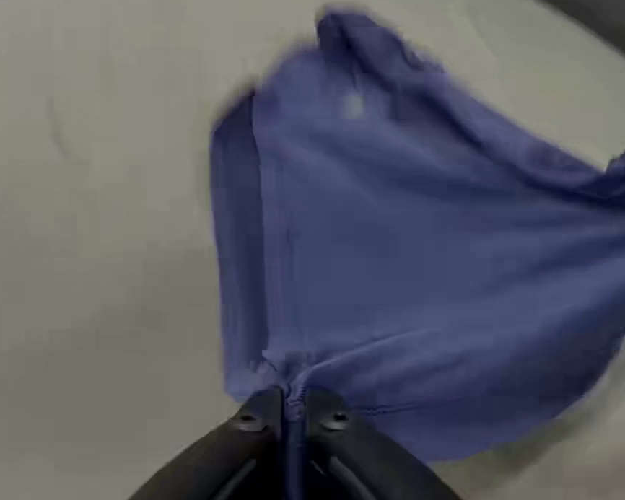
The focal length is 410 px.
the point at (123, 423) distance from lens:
195 mm.
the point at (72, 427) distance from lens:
188 mm.
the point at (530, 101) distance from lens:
468 mm.
